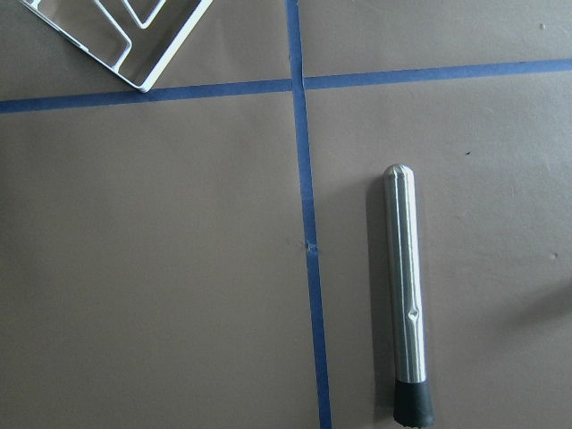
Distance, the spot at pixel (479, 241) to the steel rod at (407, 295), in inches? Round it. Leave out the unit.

3

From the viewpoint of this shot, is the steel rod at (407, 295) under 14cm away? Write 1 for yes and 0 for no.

0

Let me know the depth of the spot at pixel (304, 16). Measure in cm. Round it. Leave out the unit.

34

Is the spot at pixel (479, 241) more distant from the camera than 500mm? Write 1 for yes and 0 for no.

0

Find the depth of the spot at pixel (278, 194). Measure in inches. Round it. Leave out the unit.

13

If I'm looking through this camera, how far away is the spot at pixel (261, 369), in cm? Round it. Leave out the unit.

35

